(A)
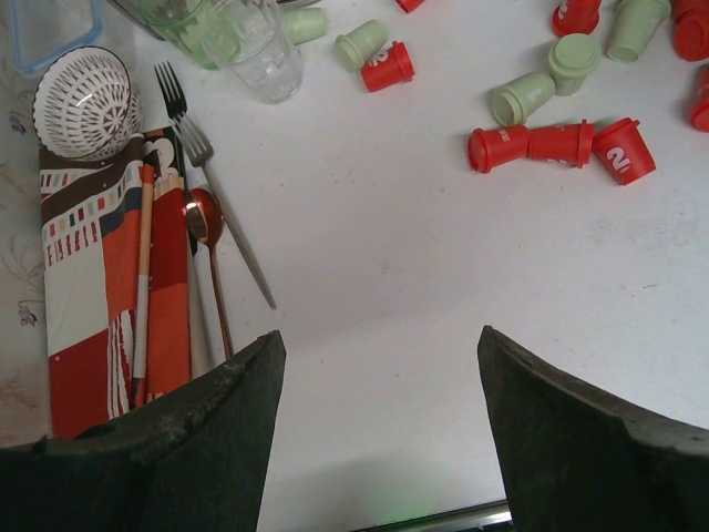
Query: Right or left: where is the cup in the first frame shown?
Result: Right.
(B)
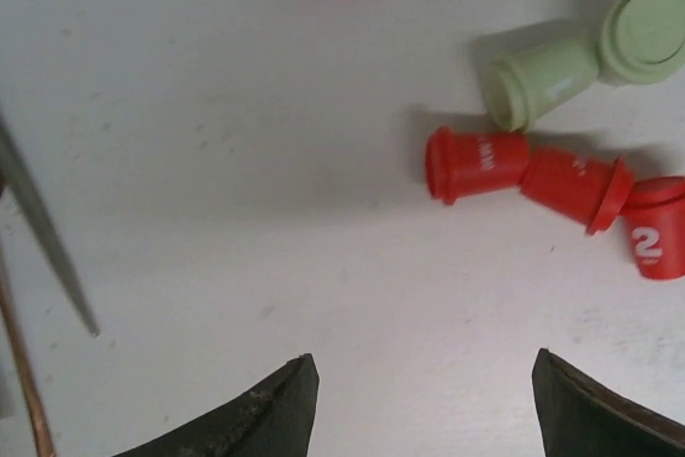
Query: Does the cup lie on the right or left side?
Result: Right.
